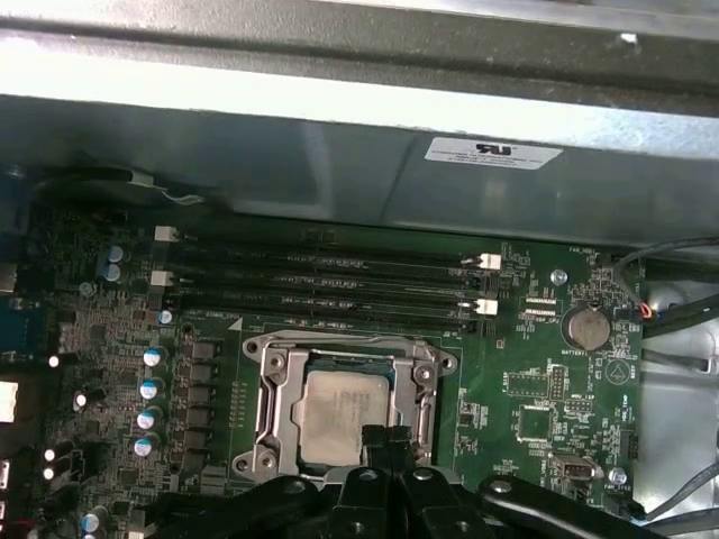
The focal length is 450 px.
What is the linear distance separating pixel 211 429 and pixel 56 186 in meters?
0.125

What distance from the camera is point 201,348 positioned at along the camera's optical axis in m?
0.206

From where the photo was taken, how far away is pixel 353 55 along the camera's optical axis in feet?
0.224

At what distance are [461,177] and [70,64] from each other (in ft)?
0.325

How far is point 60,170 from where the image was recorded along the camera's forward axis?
156mm

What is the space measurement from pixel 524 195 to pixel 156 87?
115 mm

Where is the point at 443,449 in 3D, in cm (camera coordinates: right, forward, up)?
(4.2, 21.4, -8.4)

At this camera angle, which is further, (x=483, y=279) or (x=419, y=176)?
(x=483, y=279)

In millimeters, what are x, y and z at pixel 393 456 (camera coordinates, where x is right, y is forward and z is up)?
(11, 129, -53)

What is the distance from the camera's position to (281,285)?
0.214 meters

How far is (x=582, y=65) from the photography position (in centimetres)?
6.8

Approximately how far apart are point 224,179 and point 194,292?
69mm

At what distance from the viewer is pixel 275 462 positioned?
205 millimetres

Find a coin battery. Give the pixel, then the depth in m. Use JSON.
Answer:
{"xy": [585, 327], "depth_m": 0.212}

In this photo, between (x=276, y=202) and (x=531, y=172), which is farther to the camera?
(x=276, y=202)

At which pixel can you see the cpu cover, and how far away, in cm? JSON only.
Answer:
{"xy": [337, 348], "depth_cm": 21.3}

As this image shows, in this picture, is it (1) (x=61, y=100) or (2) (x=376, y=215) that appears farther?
(2) (x=376, y=215)

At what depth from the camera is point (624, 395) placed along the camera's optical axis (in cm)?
21.7

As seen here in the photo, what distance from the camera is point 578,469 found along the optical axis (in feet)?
0.665
